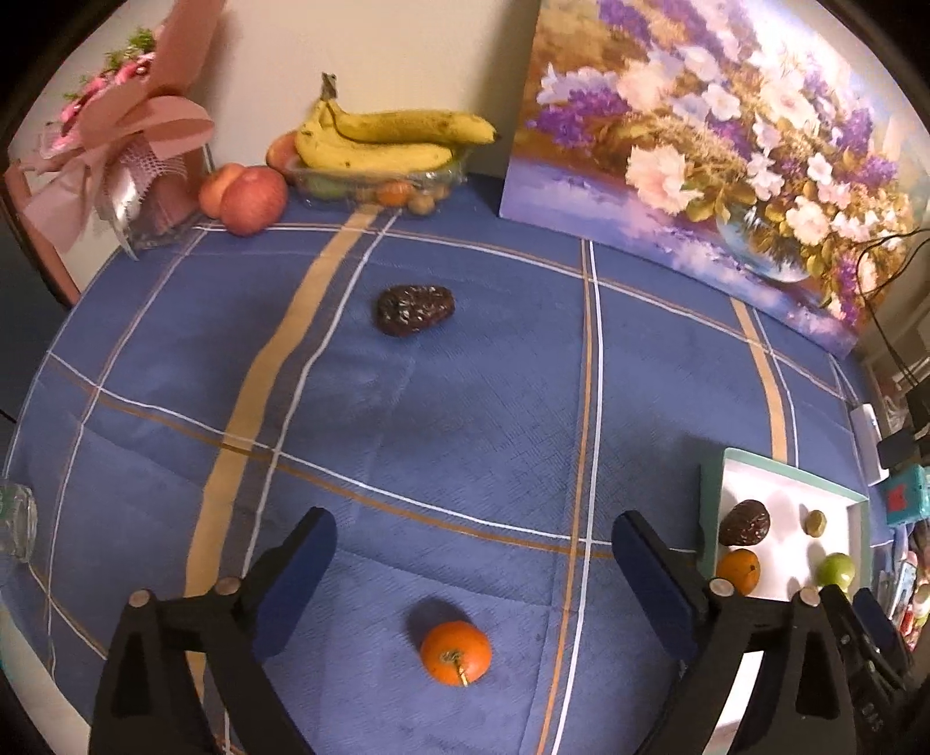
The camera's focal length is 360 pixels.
Lengthwise, the dark wrinkled fruit at (414, 308) comes in at around 5.5 cm.
Between the small orange at (455, 652) and the blue plaid tablecloth at (494, 378), the one lying at greater depth is the blue plaid tablecloth.
The estimated distance from the small orange at (455, 652) to the red apple at (253, 200) is 39.6 cm.
The white tray at (712, 494) is at a depth of 19.6 cm.
